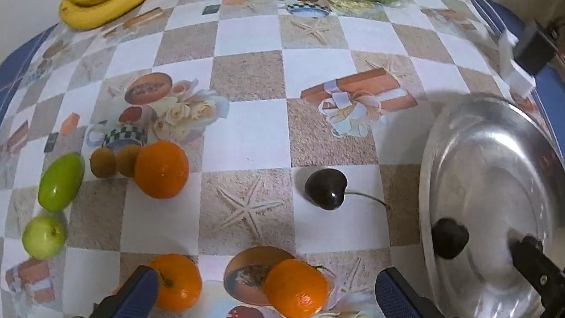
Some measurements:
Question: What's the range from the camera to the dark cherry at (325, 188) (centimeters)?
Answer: 16.2

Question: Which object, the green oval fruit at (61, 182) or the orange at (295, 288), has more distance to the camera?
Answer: green oval fruit

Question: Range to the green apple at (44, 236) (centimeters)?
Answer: 15.5

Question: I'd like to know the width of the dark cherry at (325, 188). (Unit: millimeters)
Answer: 27

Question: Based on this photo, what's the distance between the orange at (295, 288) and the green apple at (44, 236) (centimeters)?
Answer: 19.8

